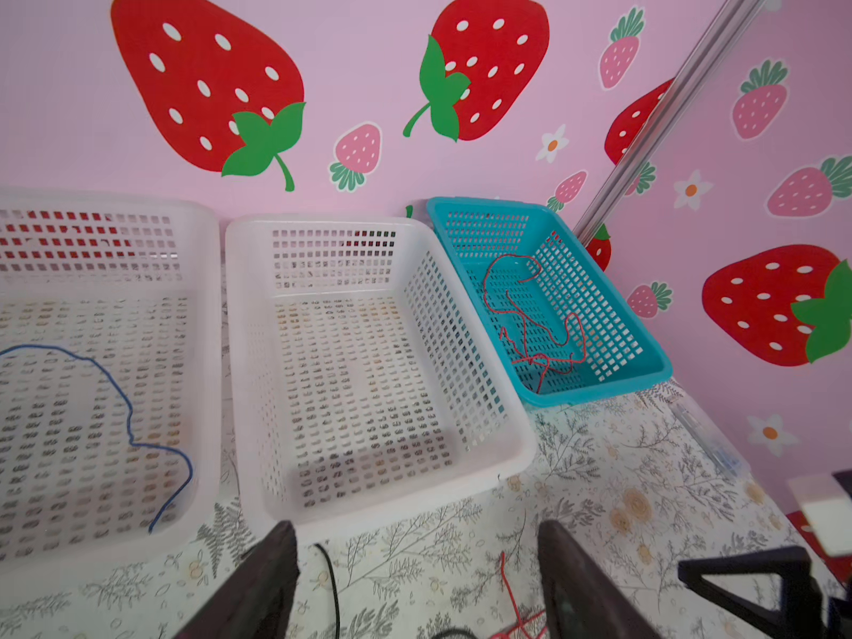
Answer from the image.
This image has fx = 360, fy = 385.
Question: Estimate the white basket @ (379, 414)'s real width, not how big it looks in the image. Round it. Tell me briefly.
Answer: Approximately 26 cm.

Question: Work out which of the teal basket @ (483, 229) and the white basket @ (379, 414) is closer to the camera. Tell me briefly.
Answer: The white basket, it seems.

